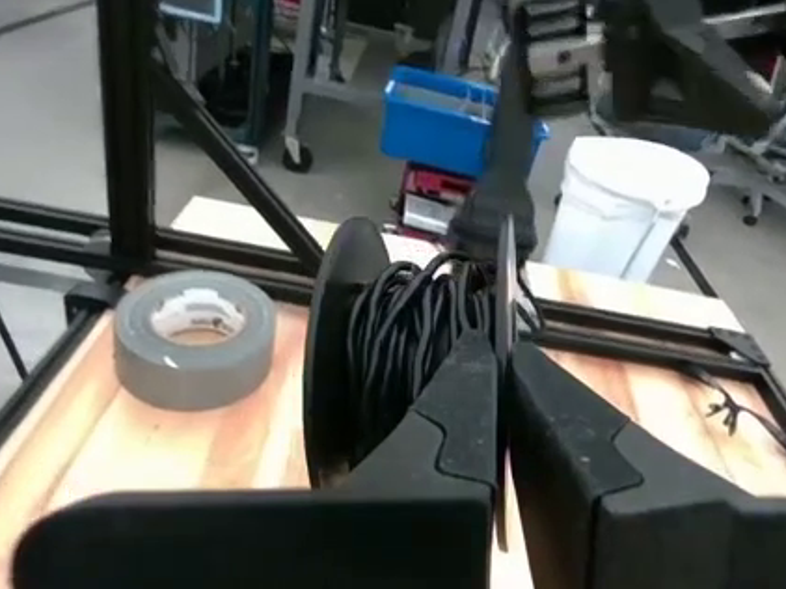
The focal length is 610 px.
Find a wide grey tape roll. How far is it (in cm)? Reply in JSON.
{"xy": [194, 319], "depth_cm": 56.3}
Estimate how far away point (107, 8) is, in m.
0.485
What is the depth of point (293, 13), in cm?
264.3
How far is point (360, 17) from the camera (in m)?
3.172
